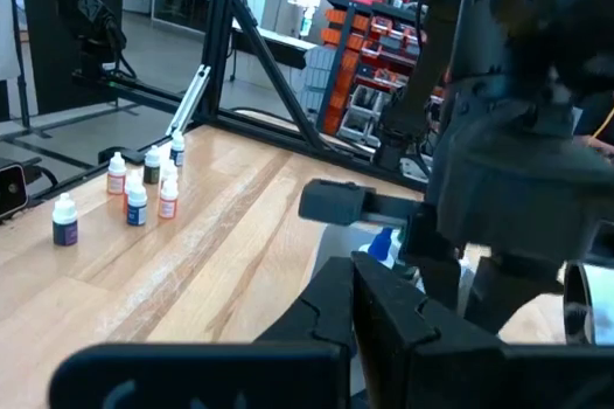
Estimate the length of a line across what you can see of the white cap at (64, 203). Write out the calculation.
True size ≈ 2.7 cm
Edges: (64, 193), (64, 223)
Apparent size = 223 - 193 = 30 px
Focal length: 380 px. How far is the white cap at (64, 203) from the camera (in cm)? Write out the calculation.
Depth = focal length * true size / apparent size = 380 * 2.7 / 30 = 34.2 cm
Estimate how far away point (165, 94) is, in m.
0.751
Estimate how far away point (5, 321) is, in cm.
26.1
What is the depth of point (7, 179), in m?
0.342
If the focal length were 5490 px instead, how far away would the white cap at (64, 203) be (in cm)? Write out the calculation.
Depth = focal length * true size / apparent size = 5490 * 2.7 / 30 = 494.1 cm
